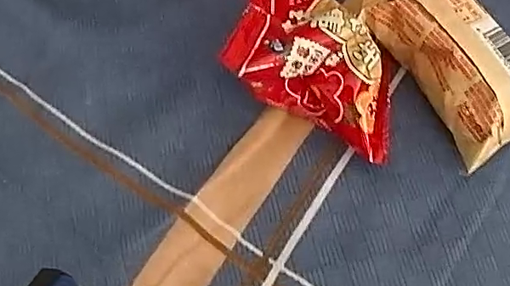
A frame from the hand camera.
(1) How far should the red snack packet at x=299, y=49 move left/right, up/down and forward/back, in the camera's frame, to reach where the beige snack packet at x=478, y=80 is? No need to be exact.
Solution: 0.08 meters right, 0.01 meters down and 0.01 meters forward.
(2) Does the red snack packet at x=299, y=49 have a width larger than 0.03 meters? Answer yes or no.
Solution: Yes.
